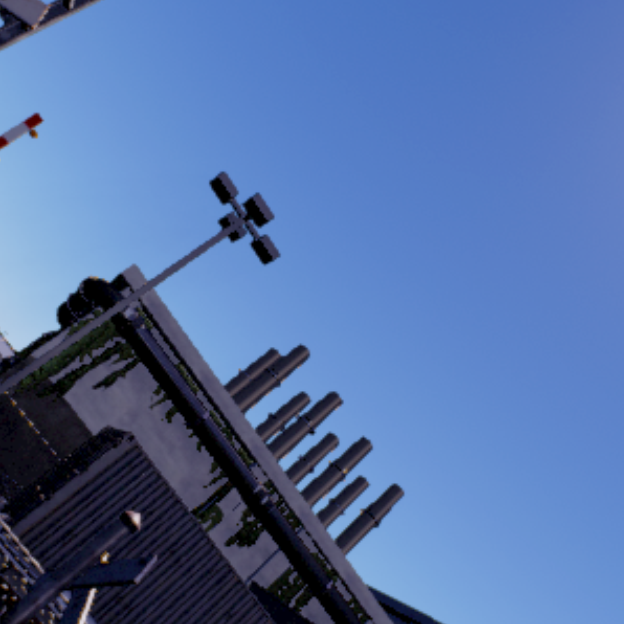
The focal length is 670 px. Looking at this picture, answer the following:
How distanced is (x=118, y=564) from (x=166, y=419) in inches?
1087

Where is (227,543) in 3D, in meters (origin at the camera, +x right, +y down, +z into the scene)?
(-4.02, 10.70, 30.02)

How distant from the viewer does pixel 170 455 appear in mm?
29599

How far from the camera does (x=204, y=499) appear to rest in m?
30.1

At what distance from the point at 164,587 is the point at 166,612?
0.44m

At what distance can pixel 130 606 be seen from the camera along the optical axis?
11.3 m

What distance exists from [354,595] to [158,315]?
1648 centimetres

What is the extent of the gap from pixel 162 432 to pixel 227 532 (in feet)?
18.2

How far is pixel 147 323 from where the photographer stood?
29.7 m

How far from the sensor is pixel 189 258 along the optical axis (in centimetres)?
1570

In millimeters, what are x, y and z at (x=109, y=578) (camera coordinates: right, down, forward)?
(-905, 1188, 2854)

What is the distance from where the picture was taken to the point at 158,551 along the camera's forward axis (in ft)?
38.3

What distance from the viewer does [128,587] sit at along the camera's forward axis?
37.2 ft

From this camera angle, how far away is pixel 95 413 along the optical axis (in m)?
28.3

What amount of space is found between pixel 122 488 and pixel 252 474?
18764 mm

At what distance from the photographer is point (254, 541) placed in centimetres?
3062

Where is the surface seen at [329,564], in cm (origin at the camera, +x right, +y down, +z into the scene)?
(72, 1234, 3199)
